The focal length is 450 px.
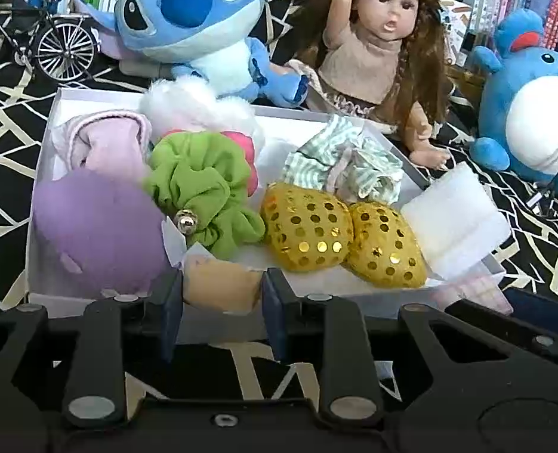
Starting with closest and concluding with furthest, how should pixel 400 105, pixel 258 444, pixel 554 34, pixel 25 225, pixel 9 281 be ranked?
1. pixel 258 444
2. pixel 9 281
3. pixel 25 225
4. pixel 400 105
5. pixel 554 34

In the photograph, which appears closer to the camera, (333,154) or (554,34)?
(333,154)

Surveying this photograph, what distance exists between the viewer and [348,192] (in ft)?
1.034

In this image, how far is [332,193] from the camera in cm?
31.6

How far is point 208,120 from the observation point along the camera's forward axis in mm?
295

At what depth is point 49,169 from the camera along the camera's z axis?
238 mm

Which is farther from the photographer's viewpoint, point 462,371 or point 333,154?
point 333,154

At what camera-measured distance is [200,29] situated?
0.369 meters

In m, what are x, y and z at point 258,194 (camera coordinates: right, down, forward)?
(-0.015, -0.023, 0.320)

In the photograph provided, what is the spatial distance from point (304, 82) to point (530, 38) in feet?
1.189

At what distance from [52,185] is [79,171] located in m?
0.016

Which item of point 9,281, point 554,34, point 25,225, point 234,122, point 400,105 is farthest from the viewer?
point 554,34

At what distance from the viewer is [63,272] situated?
199 millimetres

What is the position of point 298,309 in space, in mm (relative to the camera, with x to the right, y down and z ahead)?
(5, 20, 106)

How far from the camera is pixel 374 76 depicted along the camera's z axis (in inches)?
18.89

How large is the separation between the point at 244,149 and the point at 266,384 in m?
0.150

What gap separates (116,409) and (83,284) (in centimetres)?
15.7

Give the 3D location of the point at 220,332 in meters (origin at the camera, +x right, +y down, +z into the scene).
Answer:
(-0.028, 0.053, 0.216)

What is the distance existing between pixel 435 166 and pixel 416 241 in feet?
0.735

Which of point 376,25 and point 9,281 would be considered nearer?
point 9,281

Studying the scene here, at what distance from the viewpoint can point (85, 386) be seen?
0.205 feet

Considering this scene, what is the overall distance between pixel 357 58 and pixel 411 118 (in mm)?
94

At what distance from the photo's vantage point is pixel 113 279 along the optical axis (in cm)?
20.4
